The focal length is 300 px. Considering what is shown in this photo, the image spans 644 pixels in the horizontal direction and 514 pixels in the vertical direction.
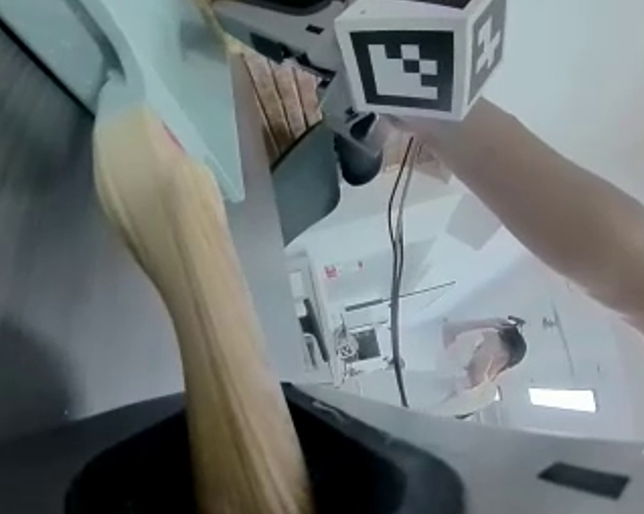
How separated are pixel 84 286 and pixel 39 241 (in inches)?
0.82

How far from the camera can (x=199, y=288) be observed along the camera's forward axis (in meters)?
0.069

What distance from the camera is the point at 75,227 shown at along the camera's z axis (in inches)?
3.01

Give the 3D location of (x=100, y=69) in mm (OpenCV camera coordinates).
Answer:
(-79, -71, 82)

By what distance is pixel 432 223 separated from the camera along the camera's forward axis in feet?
5.085

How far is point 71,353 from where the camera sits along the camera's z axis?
2.61 inches

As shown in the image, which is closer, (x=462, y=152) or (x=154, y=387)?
(x=154, y=387)

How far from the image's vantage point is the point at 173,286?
69mm

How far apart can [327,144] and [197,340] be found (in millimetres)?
932

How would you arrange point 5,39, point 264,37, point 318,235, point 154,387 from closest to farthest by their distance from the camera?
1. point 5,39
2. point 154,387
3. point 264,37
4. point 318,235

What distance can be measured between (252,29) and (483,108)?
0.175 metres

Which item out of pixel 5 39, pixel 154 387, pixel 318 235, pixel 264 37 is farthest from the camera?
pixel 318 235

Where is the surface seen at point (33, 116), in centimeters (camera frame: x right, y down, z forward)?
(-8.5, -4.3, 6.0)

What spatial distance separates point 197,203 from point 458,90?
5.89 inches

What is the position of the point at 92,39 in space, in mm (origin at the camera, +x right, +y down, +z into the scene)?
(-74, -75, 69)

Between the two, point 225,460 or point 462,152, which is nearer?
point 225,460

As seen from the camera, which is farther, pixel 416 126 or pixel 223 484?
pixel 416 126

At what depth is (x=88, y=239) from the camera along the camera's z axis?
8.2 centimetres

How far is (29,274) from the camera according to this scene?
0.055 metres

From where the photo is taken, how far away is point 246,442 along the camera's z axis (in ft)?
0.210

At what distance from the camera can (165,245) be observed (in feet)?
0.228

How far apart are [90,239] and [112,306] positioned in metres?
0.025

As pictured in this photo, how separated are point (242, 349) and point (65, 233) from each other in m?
0.064
